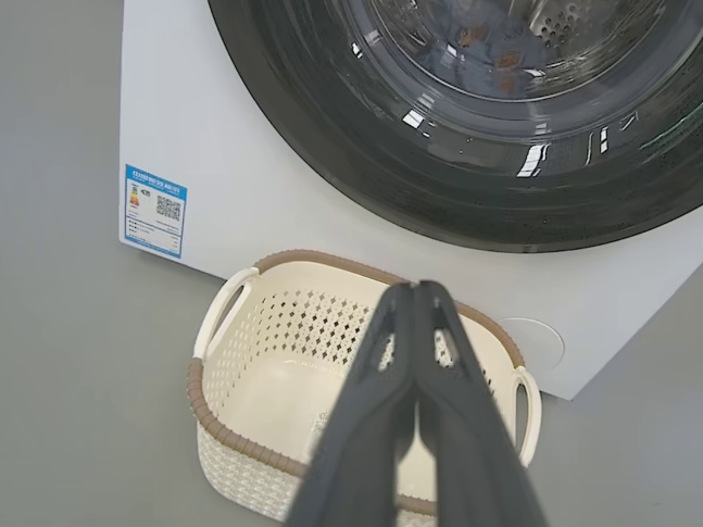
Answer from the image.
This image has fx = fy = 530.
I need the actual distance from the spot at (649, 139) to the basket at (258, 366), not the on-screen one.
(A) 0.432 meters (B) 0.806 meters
A
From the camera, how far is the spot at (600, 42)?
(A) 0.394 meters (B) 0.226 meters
A
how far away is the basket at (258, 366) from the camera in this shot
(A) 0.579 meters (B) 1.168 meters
A
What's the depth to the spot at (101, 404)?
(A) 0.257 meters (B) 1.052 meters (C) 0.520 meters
C
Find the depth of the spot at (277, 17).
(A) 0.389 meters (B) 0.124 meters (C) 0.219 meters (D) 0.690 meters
A
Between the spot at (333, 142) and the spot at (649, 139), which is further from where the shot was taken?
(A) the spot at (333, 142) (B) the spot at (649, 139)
A
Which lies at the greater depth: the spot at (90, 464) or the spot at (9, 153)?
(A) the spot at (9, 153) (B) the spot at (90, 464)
A
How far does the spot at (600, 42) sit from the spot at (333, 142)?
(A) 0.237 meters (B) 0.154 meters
A
